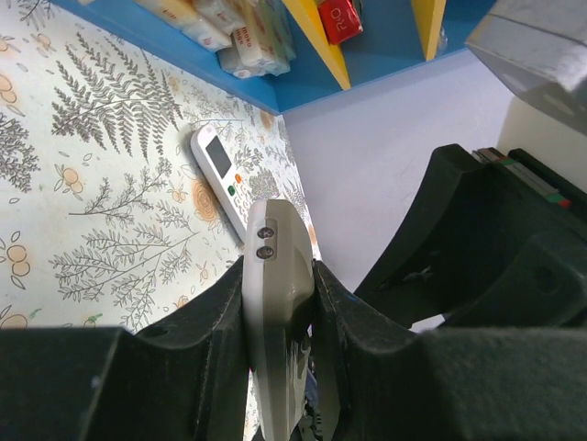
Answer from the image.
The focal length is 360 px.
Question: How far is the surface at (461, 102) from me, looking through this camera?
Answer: It's roughly 651 millimetres from the lens.

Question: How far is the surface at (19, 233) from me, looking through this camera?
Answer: It's roughly 187 millimetres from the lens.

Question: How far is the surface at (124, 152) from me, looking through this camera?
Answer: It's roughly 273 millimetres from the lens.

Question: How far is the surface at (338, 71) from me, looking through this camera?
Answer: It's roughly 510 millimetres from the lens.

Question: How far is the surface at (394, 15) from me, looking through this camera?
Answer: It's roughly 560 millimetres from the lens.

